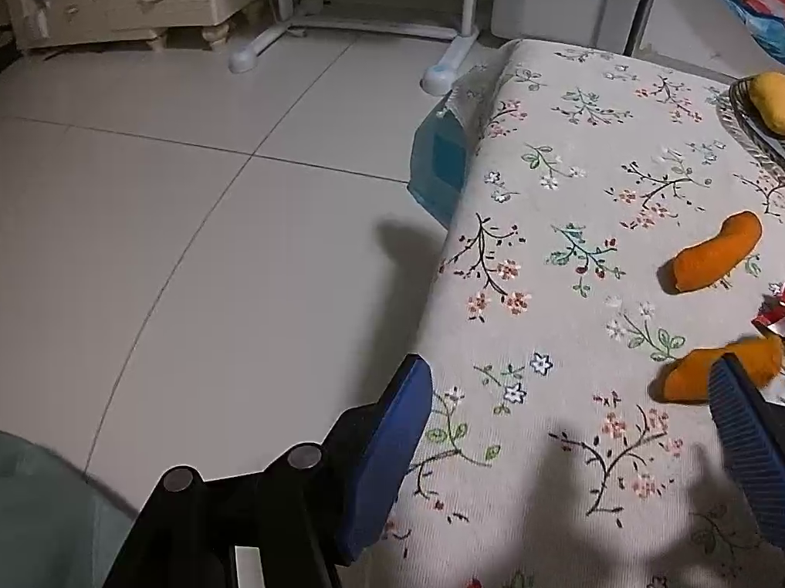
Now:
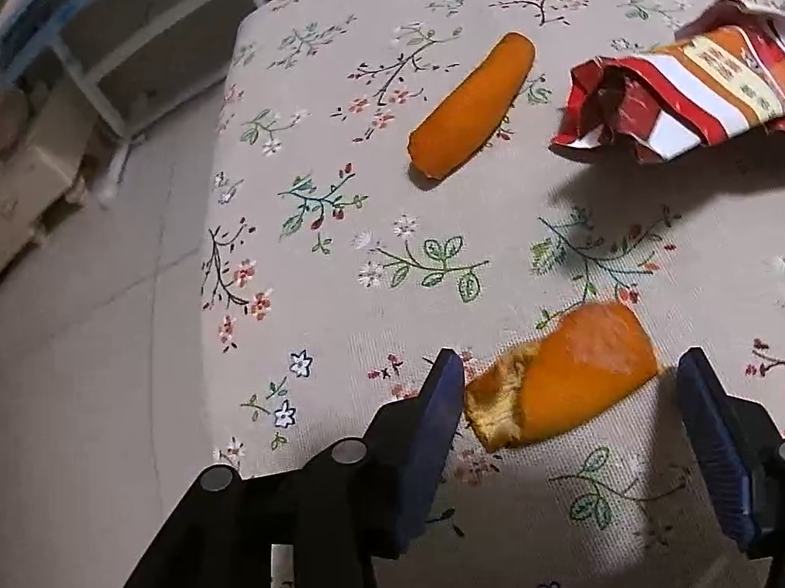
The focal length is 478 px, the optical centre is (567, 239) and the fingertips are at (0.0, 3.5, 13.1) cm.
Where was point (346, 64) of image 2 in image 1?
[621, 153]
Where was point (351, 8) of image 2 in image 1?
[628, 104]
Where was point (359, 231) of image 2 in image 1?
[613, 294]
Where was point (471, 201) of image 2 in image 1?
[695, 317]
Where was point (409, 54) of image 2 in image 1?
[672, 179]
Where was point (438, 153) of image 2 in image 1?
[692, 276]
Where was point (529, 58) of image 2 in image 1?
[756, 238]
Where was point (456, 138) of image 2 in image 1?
[705, 272]
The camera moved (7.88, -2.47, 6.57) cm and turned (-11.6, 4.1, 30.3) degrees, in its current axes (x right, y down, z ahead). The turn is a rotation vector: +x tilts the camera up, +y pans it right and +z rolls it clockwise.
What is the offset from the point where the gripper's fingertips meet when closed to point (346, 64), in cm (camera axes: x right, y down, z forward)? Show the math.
Same point in image 1: (621, 153)
Lens distortion: too large to triangulate
Depth ≈ 21.0 cm
Right of the camera ≈ -11.1 cm
Down from the camera ≈ -8.8 cm
From the fingertips = (right, down, depth) − fingertips = (-11.1, -8.8, 21.0) − (0.0, 3.5, 13.1) = (-11.1, -12.3, 7.9) cm
If I closed now, would that point be between the fingertips? no
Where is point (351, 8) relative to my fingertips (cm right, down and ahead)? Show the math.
Same point in image 1: (628, 104)
Lens distortion: too large to triangulate
Depth ≈ 23.8 cm
Right of the camera ≈ -12.8 cm
Down from the camera ≈ -13.6 cm
From the fingertips = (right, down, depth) − fingertips = (-12.8, -13.6, 23.8) − (0.0, 3.5, 13.1) = (-12.8, -17.1, 10.7) cm
If I closed now, would that point be between the fingertips? no
